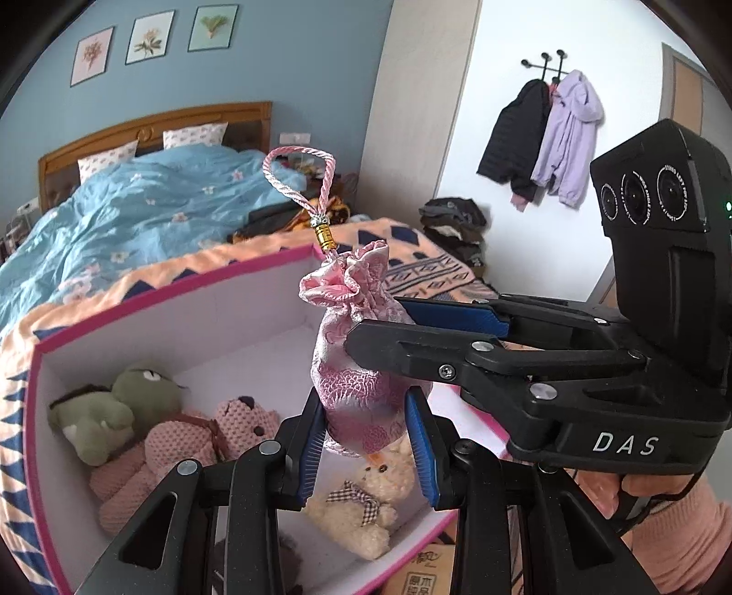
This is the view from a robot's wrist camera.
Input: Camera-to-pixel (217, 422) range?
Output: 16.4 cm.
Input: Say the depth of the open pink-rimmed white box near (183, 284).
Output: 19.1 cm.
Input: Distance between the cream bear near (362, 504) and the pink knitted bear near (192, 449) please
Output: 12.0 cm.
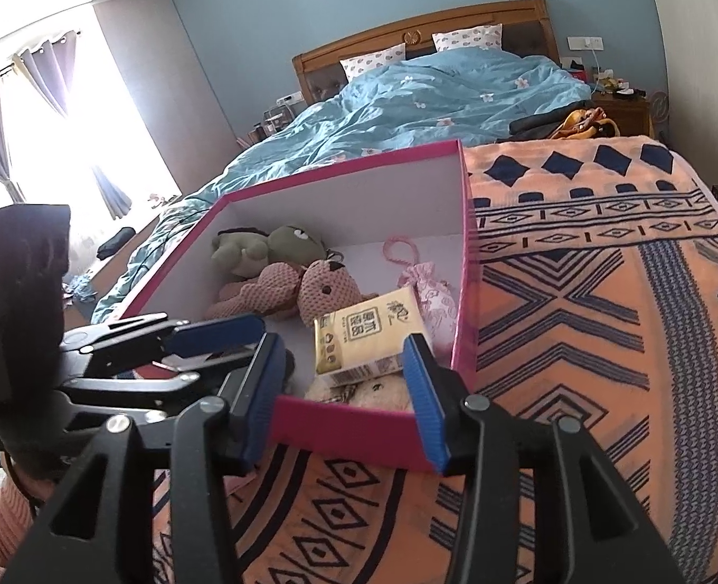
Input: Camera-to-pixel (455, 209) range?
Output: 30.4 cm.
Input: Say the depth of pixel (291, 130).
Output: 160.6 cm.
Input: Distance between the woven orange blanket near (593, 325) and pixel (579, 455) please
Output: 19.5 cm.
